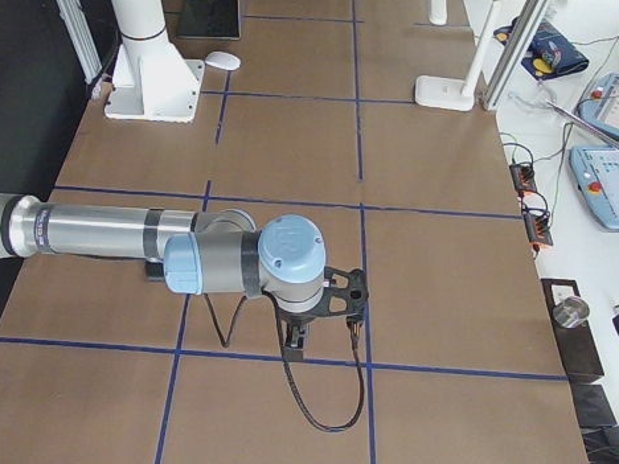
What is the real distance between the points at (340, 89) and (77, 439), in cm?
115.3
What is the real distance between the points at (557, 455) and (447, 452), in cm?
20.5
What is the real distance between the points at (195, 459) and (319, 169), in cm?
75.1
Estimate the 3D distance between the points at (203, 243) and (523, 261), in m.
0.88
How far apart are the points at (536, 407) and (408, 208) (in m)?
0.51
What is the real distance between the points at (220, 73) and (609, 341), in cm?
126.6
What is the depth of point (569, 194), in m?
1.39
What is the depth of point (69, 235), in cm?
71.5
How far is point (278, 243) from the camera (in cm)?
55.3
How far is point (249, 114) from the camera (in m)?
1.43
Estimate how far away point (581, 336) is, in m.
1.08
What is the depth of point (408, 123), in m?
1.41
